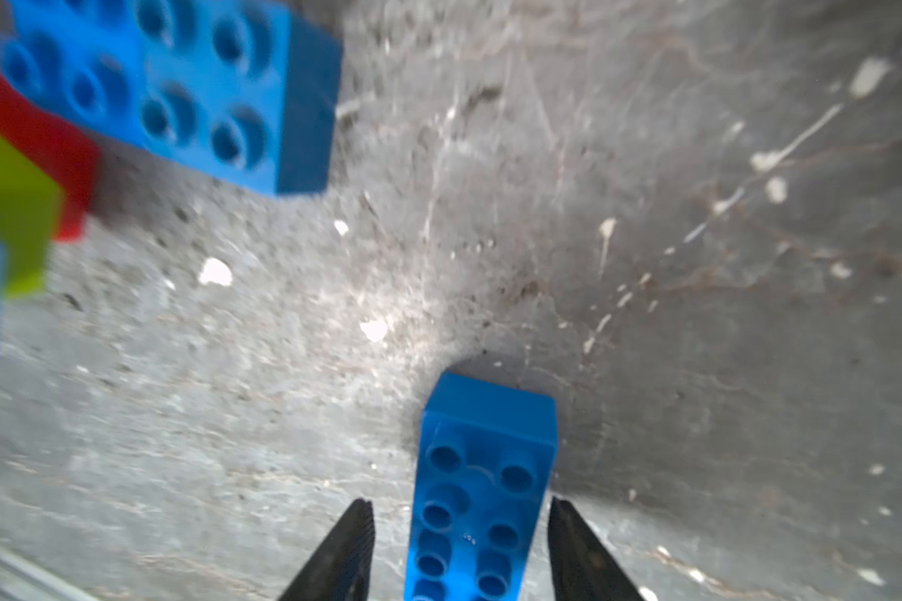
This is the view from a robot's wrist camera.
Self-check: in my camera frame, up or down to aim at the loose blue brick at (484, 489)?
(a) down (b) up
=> (b)
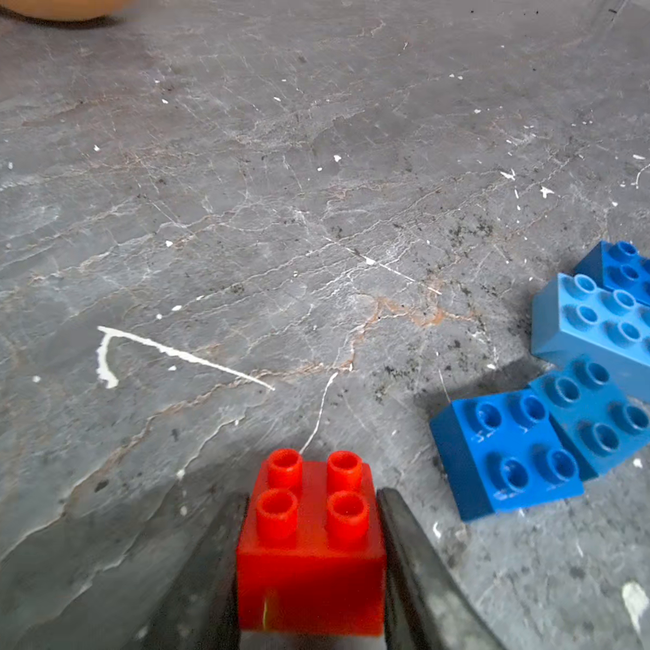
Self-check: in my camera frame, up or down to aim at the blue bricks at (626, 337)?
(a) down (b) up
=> (b)
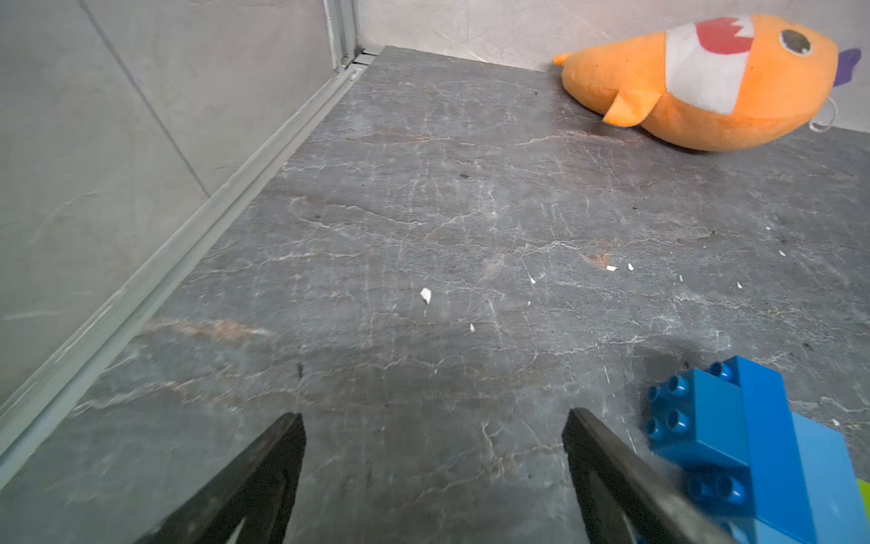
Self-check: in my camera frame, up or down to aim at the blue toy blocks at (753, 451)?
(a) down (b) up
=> (a)
